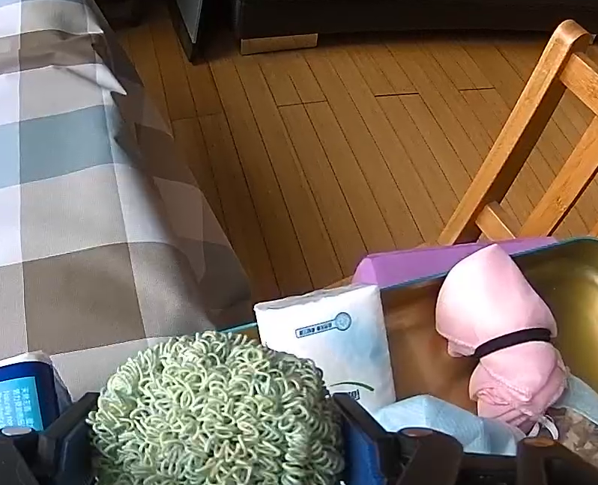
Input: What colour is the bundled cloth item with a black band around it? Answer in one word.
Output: Pink
Input: Compute the depth of the green curly scrubber ball at (216,446) in camera coordinates. Answer in meters.
Output: 0.108
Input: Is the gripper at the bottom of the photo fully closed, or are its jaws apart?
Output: The gripper's jaws are apart, with a looped, curly object between them.
Input: If I'm looking through this camera, how far away is point (129,144)? Answer in meters.
Output: 0.353
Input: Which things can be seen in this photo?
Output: In view are a green curly ball, a white packet, a pink bundle with a black band, a purple object, a blue-labelled item, a checked cloth, part of a wooden chair and a wooden floor.
